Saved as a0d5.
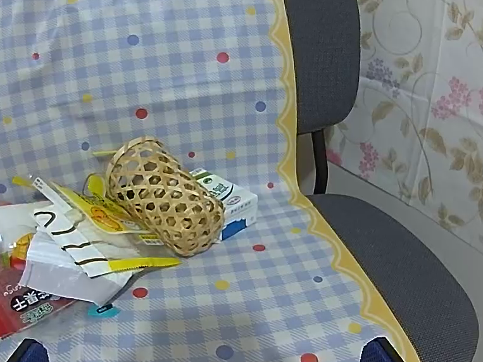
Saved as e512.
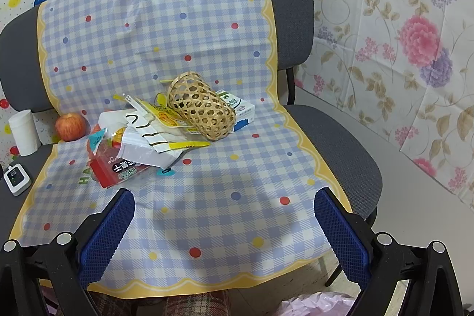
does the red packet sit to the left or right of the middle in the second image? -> Left
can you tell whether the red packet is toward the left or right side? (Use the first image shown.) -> Left
